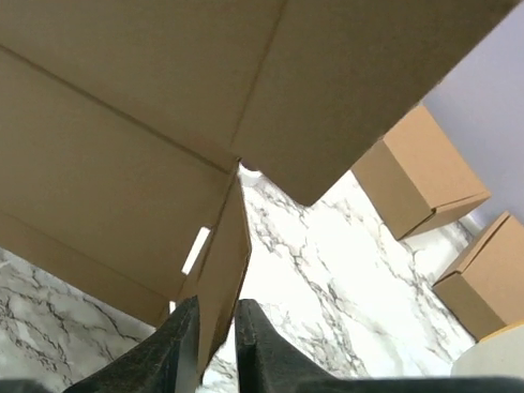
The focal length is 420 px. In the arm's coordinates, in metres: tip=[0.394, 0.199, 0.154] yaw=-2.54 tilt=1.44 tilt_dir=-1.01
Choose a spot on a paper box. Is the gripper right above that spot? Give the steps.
Paper box: pixel (78, 127)
Spot straight below the gripper: (217, 305)
Gap right in the image: about -0.058 m
Gap up in the image: about 0.062 m
Image right, in the arm's axes = (cos(yaw), sin(yaw)) = (cos(-2.54), sin(-2.54)) = (-0.824, -0.566)
Image up, in the arm's axes = (-sin(yaw), cos(yaw)) = (0.566, -0.824)
Move = gap right * image right + gap up * image up = -0.058 * (-0.824, -0.566) + 0.062 * (0.566, -0.824) = (0.083, -0.018) m
Target = tip + move = (0.394, 0.199) + (0.083, -0.018) = (0.477, 0.181) m
Length of the move = sqrt(0.083^2 + (-0.018)^2) = 0.085 m
Lined up (within 0.02 m)? 0.085 >= 0.02, so no
